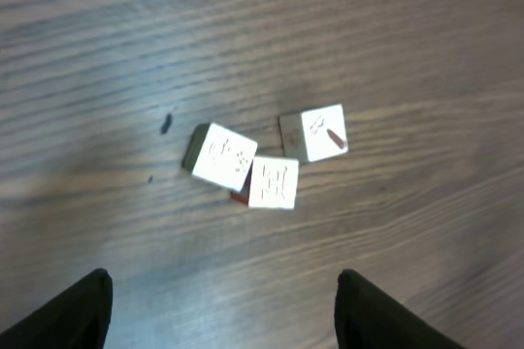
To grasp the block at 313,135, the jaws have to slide right.
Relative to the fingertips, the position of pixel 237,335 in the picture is lower.
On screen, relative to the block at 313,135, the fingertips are lower.
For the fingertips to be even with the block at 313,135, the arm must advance 10.9cm.
